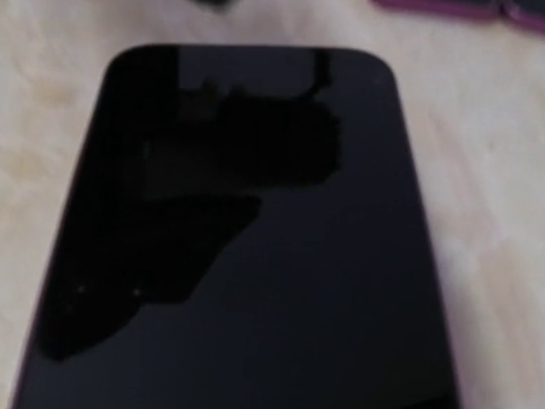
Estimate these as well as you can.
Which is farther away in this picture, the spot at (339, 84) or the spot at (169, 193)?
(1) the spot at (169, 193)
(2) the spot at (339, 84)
2

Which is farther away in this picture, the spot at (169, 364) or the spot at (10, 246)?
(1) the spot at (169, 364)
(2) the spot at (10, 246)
2

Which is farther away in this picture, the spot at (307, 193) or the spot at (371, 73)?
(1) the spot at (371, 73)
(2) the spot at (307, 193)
1

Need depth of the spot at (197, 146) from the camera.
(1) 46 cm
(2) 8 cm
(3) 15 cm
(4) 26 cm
3

